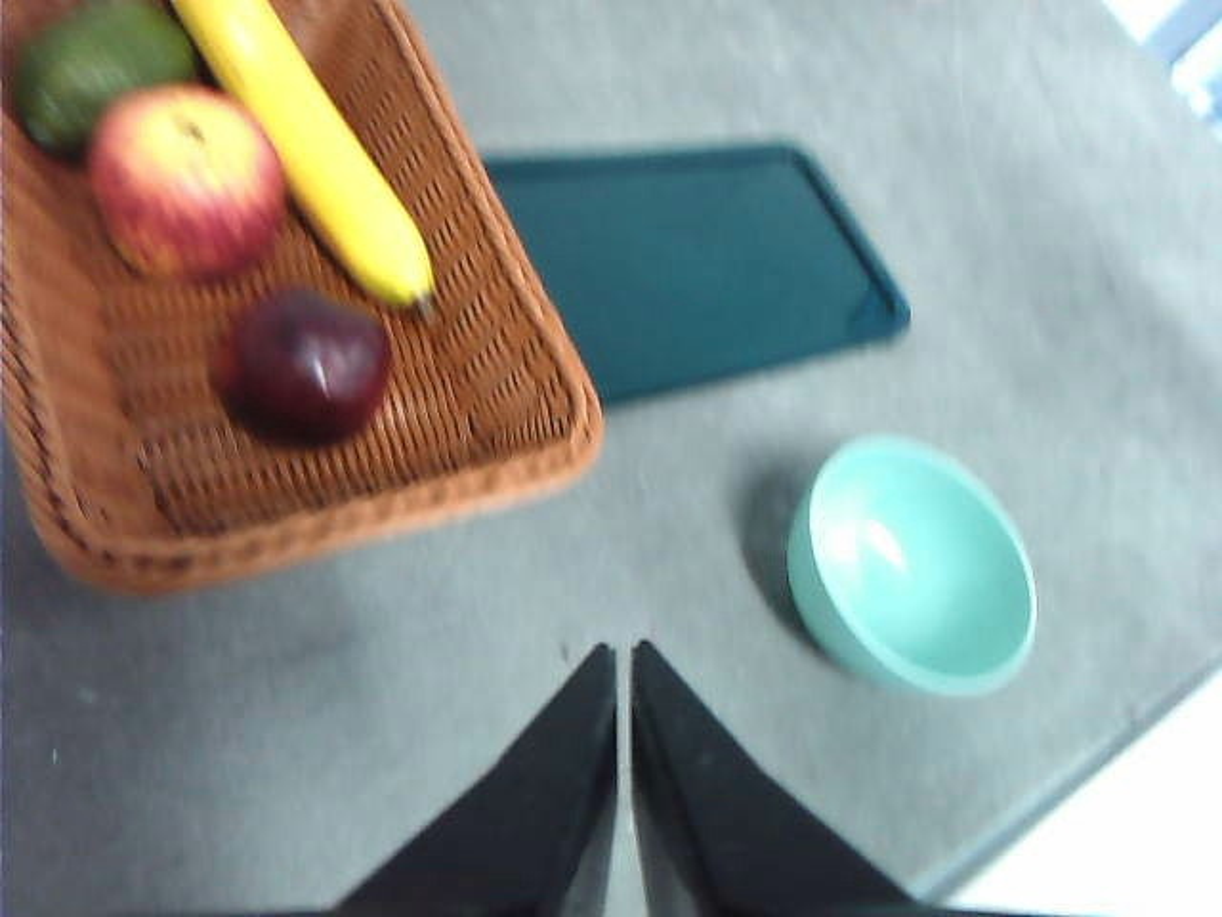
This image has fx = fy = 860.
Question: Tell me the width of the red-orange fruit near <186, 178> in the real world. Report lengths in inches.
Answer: ~2.6 inches.

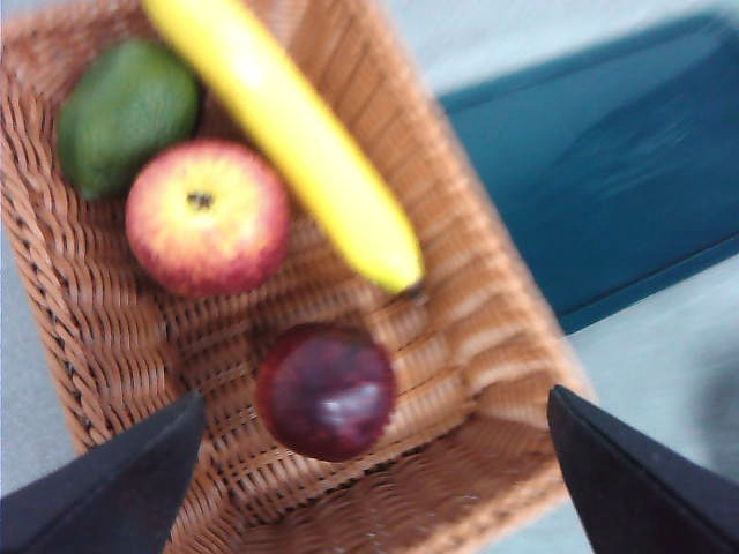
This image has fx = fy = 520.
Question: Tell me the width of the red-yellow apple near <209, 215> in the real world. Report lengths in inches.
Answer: ~2.7 inches.

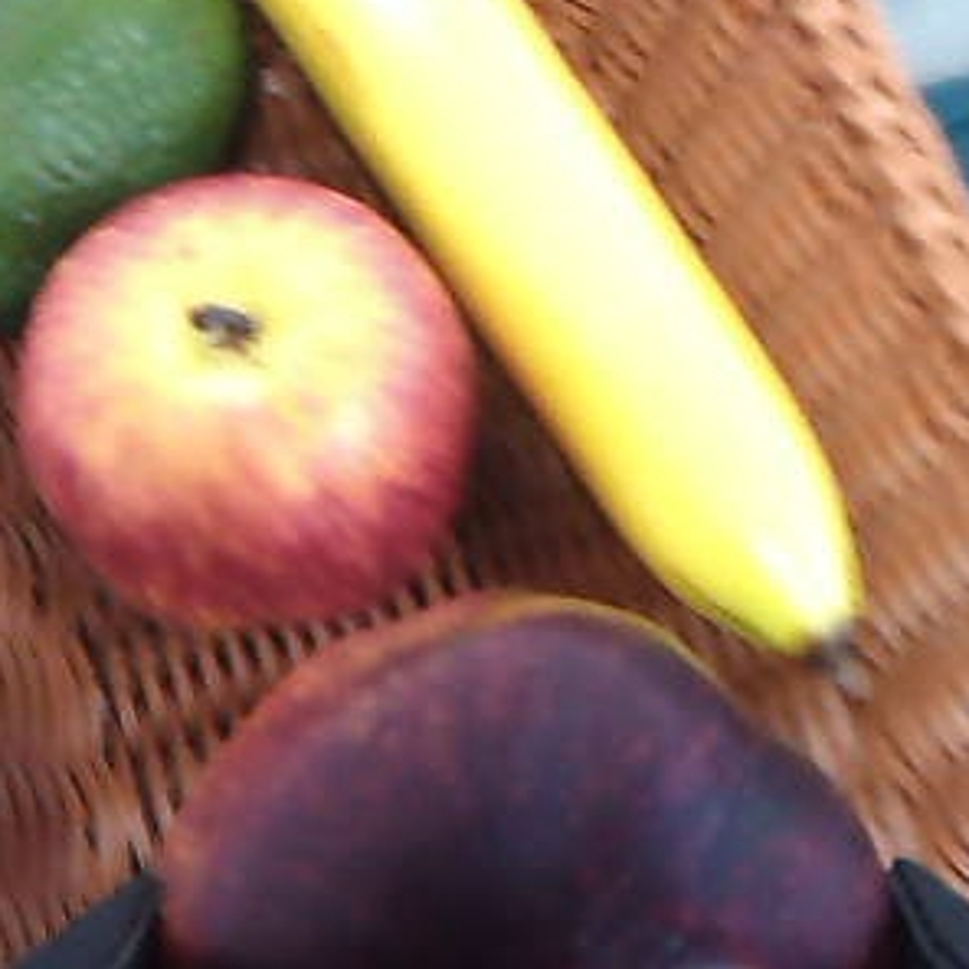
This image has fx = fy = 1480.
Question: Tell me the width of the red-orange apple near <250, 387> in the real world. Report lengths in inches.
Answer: ~2.7 inches.

